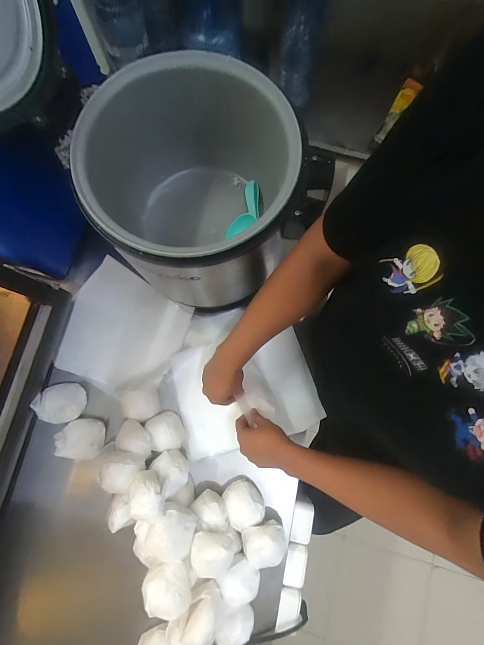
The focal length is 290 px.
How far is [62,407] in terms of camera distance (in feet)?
2.129

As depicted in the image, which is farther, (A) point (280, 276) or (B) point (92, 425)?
(B) point (92, 425)

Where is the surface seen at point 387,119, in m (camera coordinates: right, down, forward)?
(0.804, -1.121, 1.590)

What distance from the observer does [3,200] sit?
0.492 m

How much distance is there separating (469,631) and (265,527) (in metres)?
1.511

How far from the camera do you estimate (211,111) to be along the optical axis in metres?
0.559

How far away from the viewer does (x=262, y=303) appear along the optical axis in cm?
47.8

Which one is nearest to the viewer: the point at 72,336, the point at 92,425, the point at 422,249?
the point at 422,249

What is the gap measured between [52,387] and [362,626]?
65.20 inches

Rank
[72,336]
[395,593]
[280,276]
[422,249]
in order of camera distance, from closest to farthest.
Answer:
[422,249] → [280,276] → [72,336] → [395,593]

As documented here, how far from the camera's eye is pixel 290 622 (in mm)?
599

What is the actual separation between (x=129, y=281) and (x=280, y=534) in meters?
0.673

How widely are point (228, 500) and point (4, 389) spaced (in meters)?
0.508

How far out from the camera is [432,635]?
4.177 feet

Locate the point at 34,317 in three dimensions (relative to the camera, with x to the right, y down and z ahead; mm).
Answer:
(-429, -11, 596)

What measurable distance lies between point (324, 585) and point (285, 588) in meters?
1.004

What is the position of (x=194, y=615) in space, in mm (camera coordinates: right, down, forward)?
(-85, 523, 514)

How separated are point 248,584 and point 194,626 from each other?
0.117 m

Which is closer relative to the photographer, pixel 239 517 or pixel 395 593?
pixel 239 517

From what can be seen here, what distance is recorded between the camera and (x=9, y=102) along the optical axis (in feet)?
1.296

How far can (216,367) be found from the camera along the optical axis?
537mm

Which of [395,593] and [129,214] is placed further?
[395,593]

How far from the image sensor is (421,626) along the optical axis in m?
1.284
